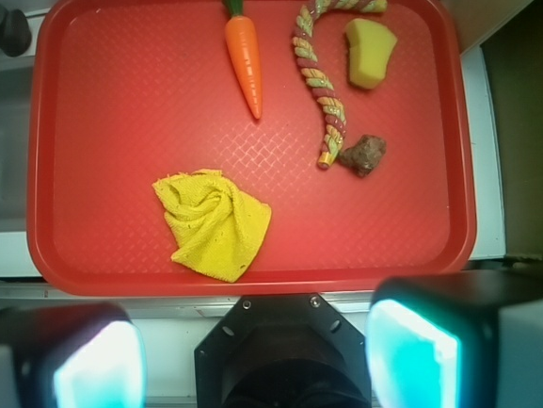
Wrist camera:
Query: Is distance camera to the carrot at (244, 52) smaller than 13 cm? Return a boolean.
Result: false
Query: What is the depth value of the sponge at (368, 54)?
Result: Estimated at 27.7 cm.
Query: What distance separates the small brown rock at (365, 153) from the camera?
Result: Roughly 27.4 cm.
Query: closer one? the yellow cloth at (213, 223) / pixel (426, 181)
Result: That would be the yellow cloth at (213, 223).
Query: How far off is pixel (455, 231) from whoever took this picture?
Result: 29.5 cm, roughly.
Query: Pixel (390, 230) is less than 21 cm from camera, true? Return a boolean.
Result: false
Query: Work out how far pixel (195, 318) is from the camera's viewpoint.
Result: Maybe 27.6 cm.
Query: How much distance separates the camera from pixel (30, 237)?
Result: It's about 25.6 cm away.
